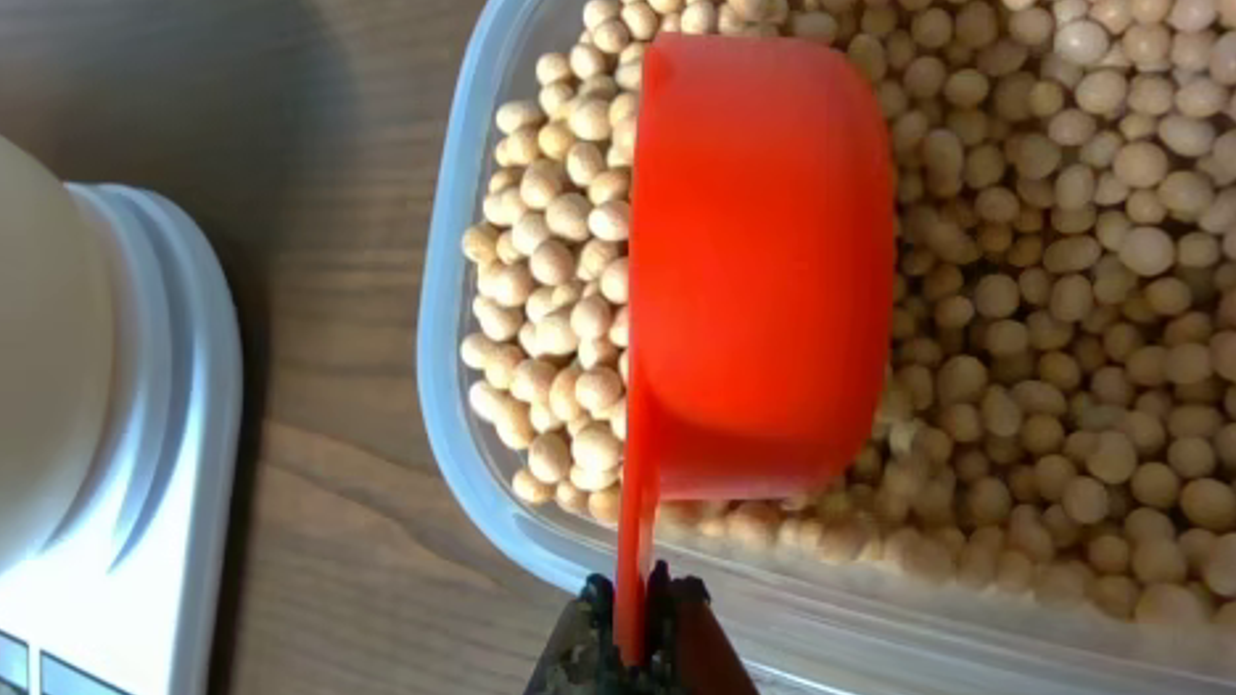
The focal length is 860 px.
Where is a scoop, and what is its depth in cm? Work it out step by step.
Pixel: (761, 218)
Endpoints: (630, 348), (886, 359)
Size in the image = √((886 - 630)² + (359 - 348)²) = 256 px
True size ≈ 2.8 cm
Depth = focal length × true size / size in the image = 860 × 2.8 / 256 = 9.4 cm
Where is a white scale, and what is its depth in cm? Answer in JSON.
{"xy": [75, 646], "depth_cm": 27.8}
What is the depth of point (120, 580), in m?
0.266
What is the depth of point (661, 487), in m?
0.098
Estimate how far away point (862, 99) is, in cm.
9.6
